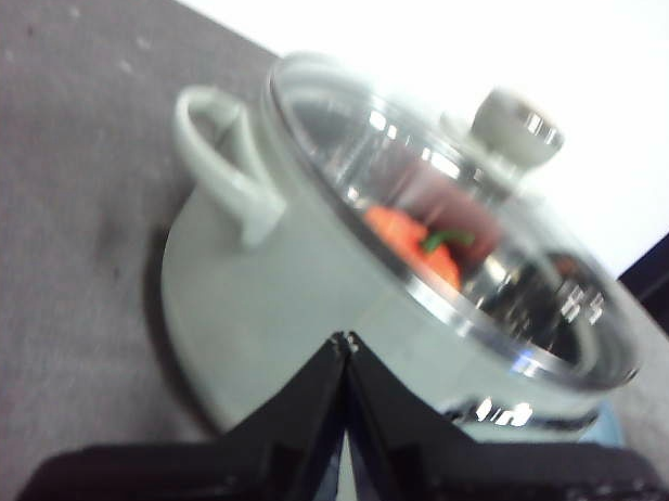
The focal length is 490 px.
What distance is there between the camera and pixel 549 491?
52 millimetres

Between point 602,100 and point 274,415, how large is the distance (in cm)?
115.2

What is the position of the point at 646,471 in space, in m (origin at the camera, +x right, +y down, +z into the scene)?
(0.034, 0.024, 0.053)

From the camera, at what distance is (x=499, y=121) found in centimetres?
23.8

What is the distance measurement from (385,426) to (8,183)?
284 millimetres

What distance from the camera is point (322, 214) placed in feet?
0.613

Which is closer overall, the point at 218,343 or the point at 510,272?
the point at 218,343

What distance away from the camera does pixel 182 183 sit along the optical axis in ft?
1.239

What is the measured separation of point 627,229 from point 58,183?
59.77 inches

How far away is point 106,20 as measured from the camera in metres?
0.505

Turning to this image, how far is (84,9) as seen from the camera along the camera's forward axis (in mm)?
494

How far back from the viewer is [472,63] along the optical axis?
876 mm

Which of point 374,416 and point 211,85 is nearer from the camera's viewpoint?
point 374,416

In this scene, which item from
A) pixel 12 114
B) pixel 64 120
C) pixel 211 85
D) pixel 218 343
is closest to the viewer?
pixel 218 343

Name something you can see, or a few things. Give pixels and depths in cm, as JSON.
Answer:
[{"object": "lid", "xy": [515, 127], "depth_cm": 23.3}, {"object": "steamer", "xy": [259, 302], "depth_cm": 21.0}, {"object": "orange pumpkin", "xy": [404, 233], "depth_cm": 32.4}]

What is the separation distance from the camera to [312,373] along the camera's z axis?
0.105 m

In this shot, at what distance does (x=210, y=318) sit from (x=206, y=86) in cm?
37.5

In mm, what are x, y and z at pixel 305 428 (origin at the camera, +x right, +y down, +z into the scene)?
(-5, 30, 83)
